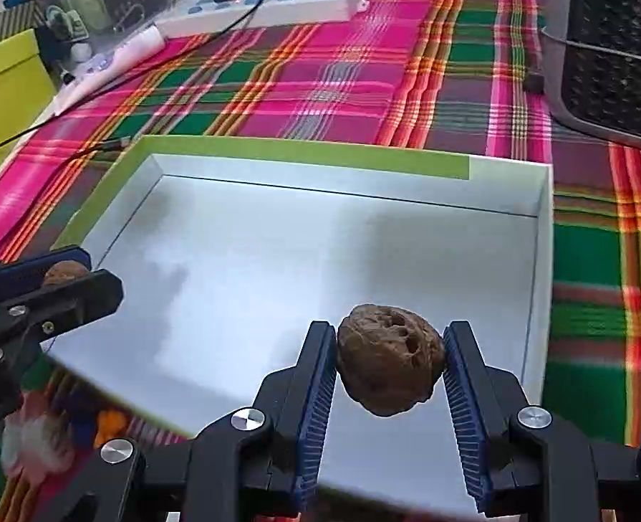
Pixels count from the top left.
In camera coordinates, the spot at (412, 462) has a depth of 14.9 cm.
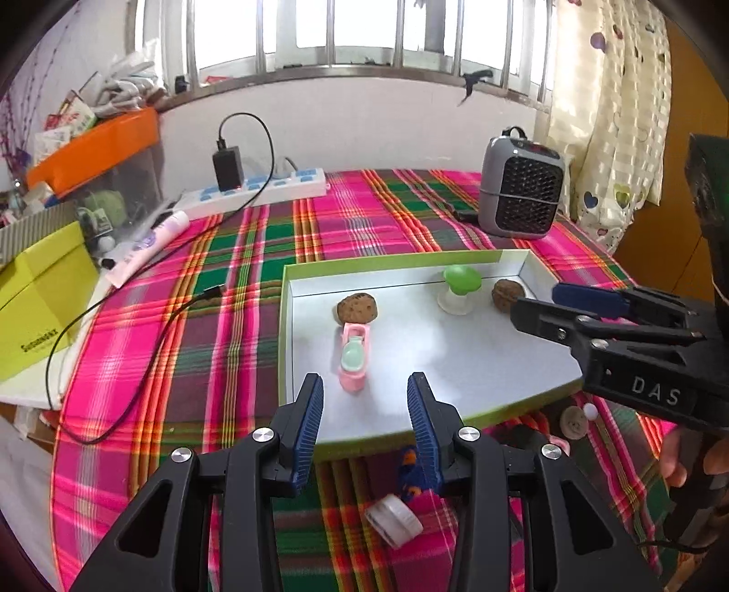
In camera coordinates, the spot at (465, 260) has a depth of 24.6 cm.
